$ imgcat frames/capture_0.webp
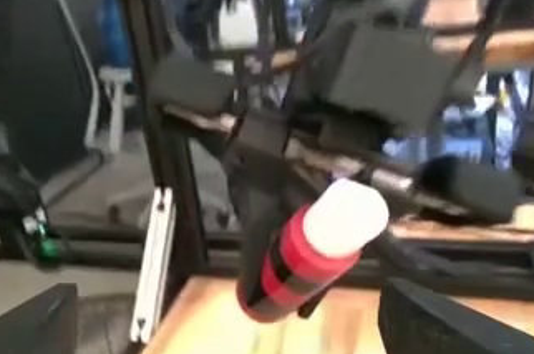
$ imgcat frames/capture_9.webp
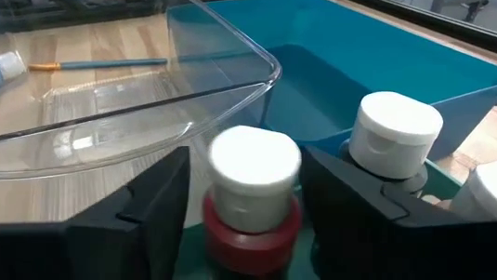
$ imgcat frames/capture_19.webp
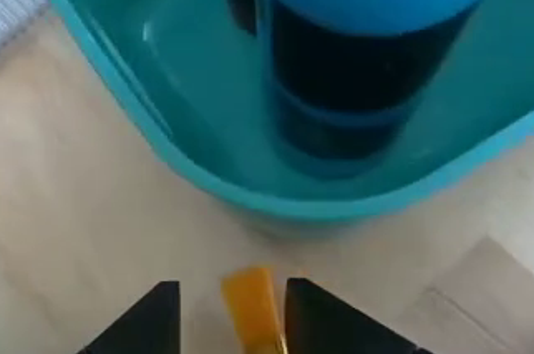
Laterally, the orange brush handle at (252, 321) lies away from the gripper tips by 0.004 meters right.
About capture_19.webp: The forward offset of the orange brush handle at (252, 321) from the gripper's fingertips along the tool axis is 0.013 meters.
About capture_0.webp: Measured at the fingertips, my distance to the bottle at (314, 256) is 0.119 meters.
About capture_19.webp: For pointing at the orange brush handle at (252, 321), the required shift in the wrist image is down.
